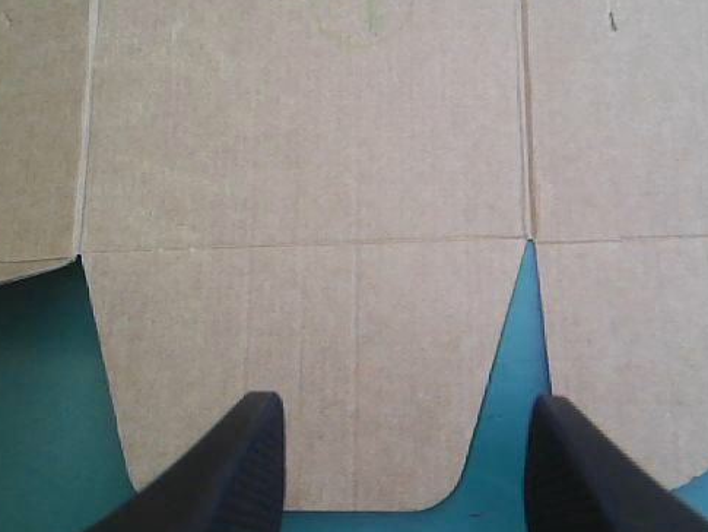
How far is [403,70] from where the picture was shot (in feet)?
0.947

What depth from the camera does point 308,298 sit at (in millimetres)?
277

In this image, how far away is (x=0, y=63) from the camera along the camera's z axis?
0.323 metres

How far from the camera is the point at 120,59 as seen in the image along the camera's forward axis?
0.314 meters

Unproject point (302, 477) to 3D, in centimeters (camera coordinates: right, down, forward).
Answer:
(-1.8, 7.6, 26.4)

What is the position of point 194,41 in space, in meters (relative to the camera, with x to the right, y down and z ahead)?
(-0.067, -0.095, 0.309)

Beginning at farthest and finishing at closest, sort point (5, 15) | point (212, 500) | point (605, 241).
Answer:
point (5, 15)
point (605, 241)
point (212, 500)

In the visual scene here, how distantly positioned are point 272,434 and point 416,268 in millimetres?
167

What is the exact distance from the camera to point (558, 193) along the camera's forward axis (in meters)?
0.267

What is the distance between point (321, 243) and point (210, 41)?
0.101 m

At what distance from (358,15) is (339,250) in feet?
0.327

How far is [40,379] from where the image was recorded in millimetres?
295

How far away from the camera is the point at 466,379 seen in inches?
10.23

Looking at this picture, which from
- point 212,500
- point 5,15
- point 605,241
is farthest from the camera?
point 5,15

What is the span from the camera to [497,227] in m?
0.269

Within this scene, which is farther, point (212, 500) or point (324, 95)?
point (324, 95)

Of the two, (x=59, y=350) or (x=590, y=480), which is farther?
(x=59, y=350)

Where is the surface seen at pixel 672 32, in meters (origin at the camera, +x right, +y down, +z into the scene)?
(0.121, -0.089, 0.270)

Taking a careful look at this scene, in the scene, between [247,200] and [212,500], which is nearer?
[212,500]

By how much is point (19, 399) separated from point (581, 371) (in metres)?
0.216

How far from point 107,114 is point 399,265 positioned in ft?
0.460

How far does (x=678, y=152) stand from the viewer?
0.260 m

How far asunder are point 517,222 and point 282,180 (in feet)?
0.308
